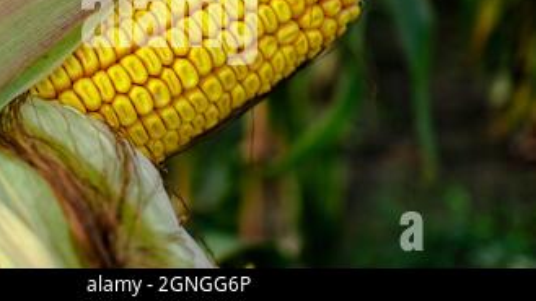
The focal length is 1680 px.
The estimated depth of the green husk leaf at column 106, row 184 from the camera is 560 mm.
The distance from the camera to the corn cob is 606 mm.
